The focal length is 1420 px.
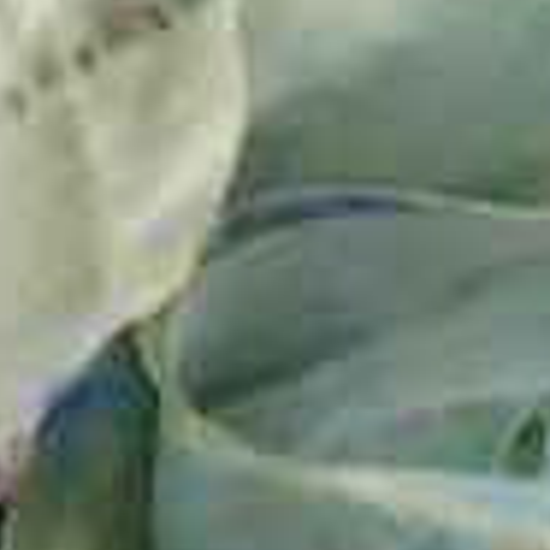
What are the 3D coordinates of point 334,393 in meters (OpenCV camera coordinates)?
(0.009, 0.018, 0.220)

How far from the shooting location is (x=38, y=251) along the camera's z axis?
0.580ft

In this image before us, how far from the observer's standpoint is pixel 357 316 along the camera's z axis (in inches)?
8.60

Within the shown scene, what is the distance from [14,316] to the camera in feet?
0.583

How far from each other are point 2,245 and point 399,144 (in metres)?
0.064

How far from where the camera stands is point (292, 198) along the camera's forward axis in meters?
0.212

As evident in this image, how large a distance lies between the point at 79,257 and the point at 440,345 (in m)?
0.062

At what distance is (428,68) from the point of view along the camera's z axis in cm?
20.2

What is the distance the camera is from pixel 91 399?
20.9 cm

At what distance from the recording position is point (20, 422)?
18.6 cm

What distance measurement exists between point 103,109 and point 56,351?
0.032 m

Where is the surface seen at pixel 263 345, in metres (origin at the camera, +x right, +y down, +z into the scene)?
(-0.002, 0.011, 0.220)

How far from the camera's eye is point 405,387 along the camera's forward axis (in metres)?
0.217

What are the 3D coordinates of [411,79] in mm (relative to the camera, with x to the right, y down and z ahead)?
(19, -28, 203)

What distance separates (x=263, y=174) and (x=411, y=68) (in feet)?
0.087

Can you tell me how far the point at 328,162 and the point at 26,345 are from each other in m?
0.055

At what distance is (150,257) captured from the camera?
0.185 m
